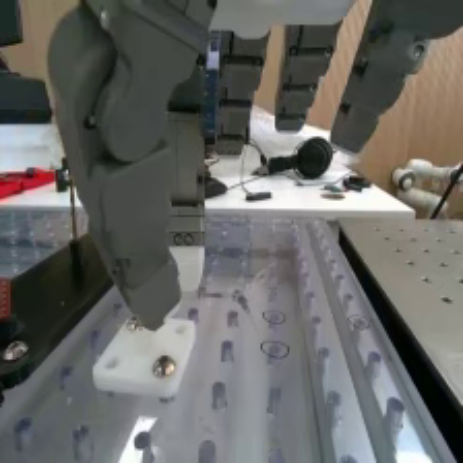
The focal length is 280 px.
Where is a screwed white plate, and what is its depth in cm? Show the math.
Position in the image: (133, 373)
Edges: (106, 350), (186, 360)
Apparent span = √((186 − 106)² + (360 − 350)²) = 81 px
True span ≈ 3.9 cm
Distance = focal length × true span ÷ apparent span = 280 × 3.9 ÷ 81 = 13.5 cm
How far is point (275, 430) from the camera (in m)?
0.110
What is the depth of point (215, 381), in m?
0.130
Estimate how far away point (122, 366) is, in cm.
12.8
